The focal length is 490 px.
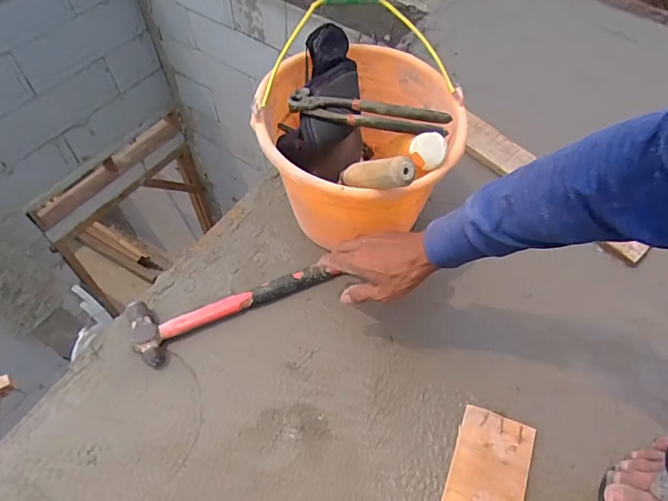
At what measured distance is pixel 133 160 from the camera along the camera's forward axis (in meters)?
2.41

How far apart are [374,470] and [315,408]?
107 millimetres

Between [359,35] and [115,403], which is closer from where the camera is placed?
[115,403]

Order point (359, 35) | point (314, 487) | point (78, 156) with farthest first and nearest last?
1. point (78, 156)
2. point (359, 35)
3. point (314, 487)

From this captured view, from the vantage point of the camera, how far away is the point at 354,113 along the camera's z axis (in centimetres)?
66.0

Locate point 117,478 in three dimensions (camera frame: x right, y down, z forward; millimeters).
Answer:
(-253, 268, 599)

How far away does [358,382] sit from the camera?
2.168ft

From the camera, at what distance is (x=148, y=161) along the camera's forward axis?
2.47 m

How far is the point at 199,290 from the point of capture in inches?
29.43

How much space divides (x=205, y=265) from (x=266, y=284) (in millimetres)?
108

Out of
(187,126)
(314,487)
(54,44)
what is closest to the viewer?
(314,487)

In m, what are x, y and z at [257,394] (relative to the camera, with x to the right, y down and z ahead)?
(-0.100, 0.189, 0.653)

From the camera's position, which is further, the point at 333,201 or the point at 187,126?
the point at 187,126

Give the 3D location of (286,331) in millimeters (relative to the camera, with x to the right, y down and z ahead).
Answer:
(-66, 115, 704)

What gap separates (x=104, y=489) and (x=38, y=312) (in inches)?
81.06

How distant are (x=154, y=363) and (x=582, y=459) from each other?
22.06 inches

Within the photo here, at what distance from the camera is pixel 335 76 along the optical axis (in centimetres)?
66.7

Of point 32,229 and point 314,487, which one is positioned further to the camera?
point 32,229

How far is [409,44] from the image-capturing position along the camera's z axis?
106.7cm

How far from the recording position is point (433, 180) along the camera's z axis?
613 mm

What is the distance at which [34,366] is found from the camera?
7.976ft

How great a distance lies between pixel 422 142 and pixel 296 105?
0.18 metres

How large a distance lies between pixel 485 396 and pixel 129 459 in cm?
45.3
